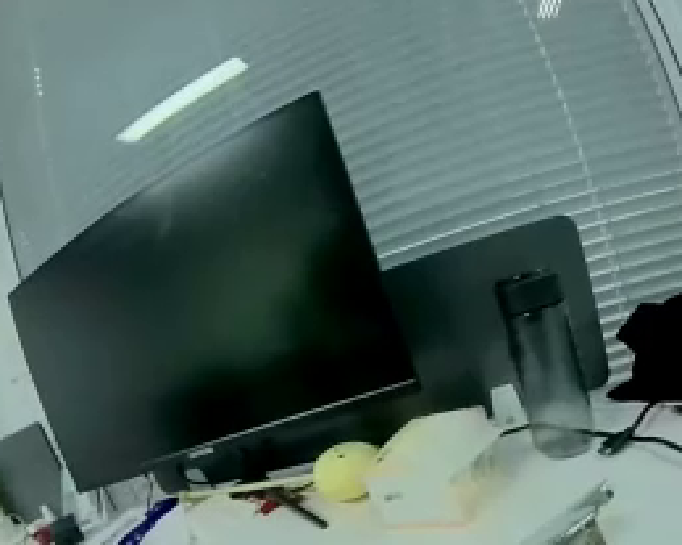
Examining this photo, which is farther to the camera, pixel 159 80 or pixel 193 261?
pixel 159 80

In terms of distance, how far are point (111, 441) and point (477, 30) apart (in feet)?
2.69

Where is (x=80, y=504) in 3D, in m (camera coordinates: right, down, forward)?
(-0.583, 0.448, 0.698)

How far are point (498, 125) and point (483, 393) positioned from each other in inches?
14.95

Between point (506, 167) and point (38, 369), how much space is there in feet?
2.63

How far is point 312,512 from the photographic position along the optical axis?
435mm

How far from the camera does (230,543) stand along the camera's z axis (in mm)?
421

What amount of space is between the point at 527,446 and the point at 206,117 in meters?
0.70

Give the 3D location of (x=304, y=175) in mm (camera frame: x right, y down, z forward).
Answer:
(-42, -110, 469)

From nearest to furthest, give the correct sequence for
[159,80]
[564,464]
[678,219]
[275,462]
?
[564,464]
[678,219]
[275,462]
[159,80]

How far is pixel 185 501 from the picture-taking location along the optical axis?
0.56m

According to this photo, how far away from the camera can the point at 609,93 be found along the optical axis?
0.50 meters

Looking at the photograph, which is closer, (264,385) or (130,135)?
(264,385)

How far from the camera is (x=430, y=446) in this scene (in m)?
0.33

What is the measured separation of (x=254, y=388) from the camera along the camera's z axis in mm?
478

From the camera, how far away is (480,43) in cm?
56.1

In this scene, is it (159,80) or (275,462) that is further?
(159,80)

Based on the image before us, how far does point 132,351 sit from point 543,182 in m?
0.61

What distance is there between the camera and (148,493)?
27.43 inches

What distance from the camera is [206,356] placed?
1.636 ft

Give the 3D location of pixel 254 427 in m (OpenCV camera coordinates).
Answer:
(-0.115, 0.190, 0.477)

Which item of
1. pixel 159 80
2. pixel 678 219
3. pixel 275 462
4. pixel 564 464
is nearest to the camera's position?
pixel 564 464

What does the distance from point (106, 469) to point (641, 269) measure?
87.3 centimetres
